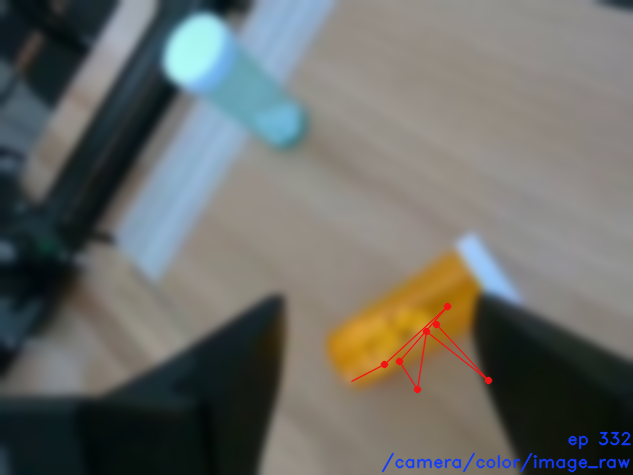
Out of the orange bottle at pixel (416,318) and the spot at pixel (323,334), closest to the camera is the orange bottle at pixel (416,318).
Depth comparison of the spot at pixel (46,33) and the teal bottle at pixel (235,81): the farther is the spot at pixel (46,33).
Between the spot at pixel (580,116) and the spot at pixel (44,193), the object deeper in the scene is the spot at pixel (44,193).
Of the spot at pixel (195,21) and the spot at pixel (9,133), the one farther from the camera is the spot at pixel (9,133).
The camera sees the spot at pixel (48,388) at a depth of 18.0 inches.
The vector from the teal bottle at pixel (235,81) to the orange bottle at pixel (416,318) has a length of 4.1 inches.
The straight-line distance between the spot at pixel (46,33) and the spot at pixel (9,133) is 61.3 inches.
